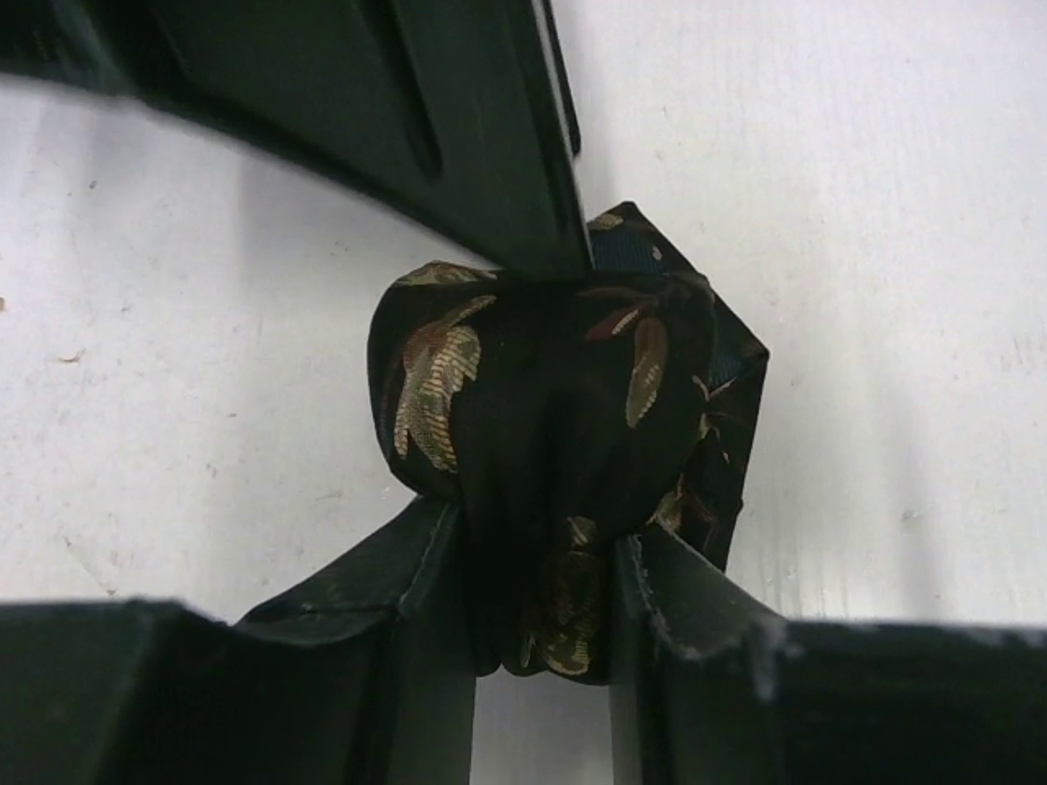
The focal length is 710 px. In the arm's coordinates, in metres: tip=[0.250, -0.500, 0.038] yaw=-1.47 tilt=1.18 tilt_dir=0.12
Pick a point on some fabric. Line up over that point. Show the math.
Fabric: at (565, 391)
Where the gripper would land: (549, 481)
Offset right in the picture: about 0.006 m
Offset up in the picture: about 0.005 m
Picture right, in the arm's axes = (cos(yaw), sin(yaw)) = (cos(-1.47), sin(-1.47)) = (0.101, -0.995)
Picture up, in the arm's axes = (-sin(yaw), cos(yaw)) = (0.995, 0.101)
Move = offset right * picture right + offset up * picture up = 0.006 * (0.101, -0.995) + 0.005 * (0.995, 0.101) = (0.006, -0.005) m
New position = tip + move = (0.250, -0.500) + (0.006, -0.005) = (0.256, -0.505) m
Distance to move = sqrt(0.006^2 + (-0.005)^2) = 0.008 m
Already lined up (within 0.02 m)? 0.008 < 0.02, so yes
